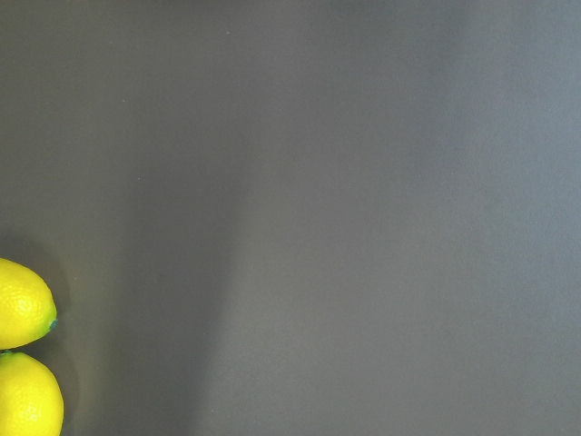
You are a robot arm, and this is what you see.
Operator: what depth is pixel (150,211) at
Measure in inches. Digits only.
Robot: 13.5
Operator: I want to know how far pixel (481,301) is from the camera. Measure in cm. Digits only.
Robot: 33.8
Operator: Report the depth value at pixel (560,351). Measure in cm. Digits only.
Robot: 33.8
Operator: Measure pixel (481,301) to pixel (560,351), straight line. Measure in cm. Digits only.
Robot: 7.6
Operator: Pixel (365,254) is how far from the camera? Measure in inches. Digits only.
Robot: 13.4
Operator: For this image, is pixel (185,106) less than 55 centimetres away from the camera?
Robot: Yes
